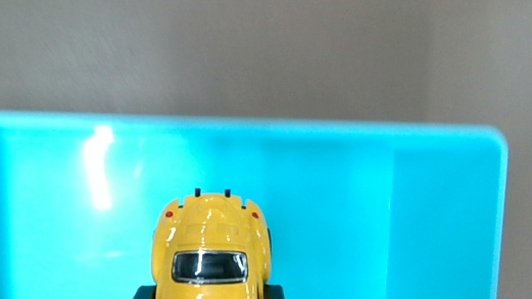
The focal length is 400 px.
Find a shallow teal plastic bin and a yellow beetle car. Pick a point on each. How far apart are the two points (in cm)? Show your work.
Shallow teal plastic bin: pixel (32, 209), depth ~ 25.0 cm
Yellow beetle car: pixel (211, 255), depth ~ 13.4 cm
Difference across the image ~ 12.1 cm
Depth difference = 25.0 - 13.4 = 11.6 cm
Straight-line distance = sqrt(difference across the image**2 + depth difference**2) = sqrt(12.1**2 + 11.6**2) = 16.8 cm
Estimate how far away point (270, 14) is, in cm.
26.4
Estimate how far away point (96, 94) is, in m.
0.25
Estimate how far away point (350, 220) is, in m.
0.28
